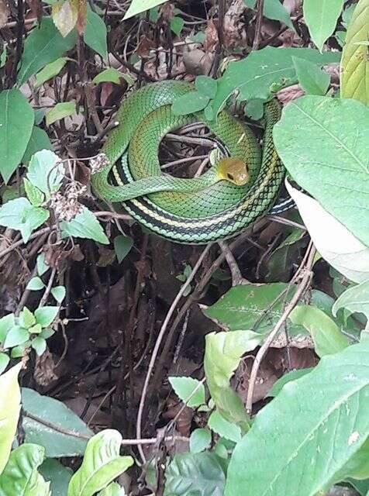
Of the thin twig at 159,345 and the green leaf at 265,73, the one sitting further away is the thin twig.
Side to side, the width of the thin twig at 159,345 is about 0.6cm.
The distance of the green leaf at 265,73 from the thin twig at 159,345 is about 36.3cm.
